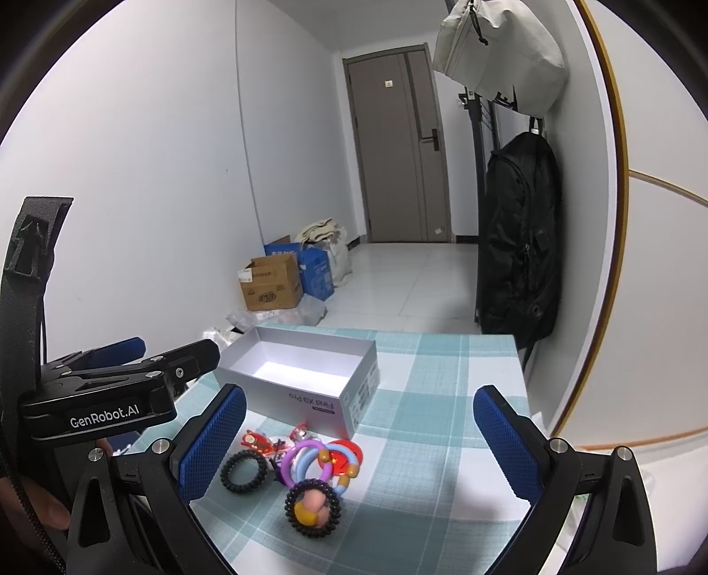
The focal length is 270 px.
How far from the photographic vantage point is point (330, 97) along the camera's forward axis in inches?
74.75

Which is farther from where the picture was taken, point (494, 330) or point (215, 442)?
point (494, 330)

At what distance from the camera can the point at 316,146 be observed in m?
1.827

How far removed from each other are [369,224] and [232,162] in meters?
1.687

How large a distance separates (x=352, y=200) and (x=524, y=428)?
2676 millimetres

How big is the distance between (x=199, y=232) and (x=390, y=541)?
1.242 m

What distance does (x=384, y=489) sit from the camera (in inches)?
7.54

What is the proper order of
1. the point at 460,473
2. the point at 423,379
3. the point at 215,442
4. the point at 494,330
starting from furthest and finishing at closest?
the point at 494,330, the point at 423,379, the point at 460,473, the point at 215,442

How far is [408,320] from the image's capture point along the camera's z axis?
4.186ft

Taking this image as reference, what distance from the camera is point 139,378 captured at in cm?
8.2

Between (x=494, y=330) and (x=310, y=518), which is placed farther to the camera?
(x=494, y=330)

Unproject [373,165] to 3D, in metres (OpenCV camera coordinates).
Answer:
(0.122, -1.340, 2.330)

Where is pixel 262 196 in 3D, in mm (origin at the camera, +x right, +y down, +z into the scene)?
(-554, -624, 1374)

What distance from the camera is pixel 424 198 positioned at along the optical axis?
232.1 centimetres

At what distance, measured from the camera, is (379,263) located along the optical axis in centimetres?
207.6

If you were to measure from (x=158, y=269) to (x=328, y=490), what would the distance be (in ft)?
3.463

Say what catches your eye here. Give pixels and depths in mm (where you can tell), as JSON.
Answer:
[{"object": "black spiral hair tie", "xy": [244, 474]}, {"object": "open grey box", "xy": [350, 398], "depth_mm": 240}]

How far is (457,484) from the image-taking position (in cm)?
18.2
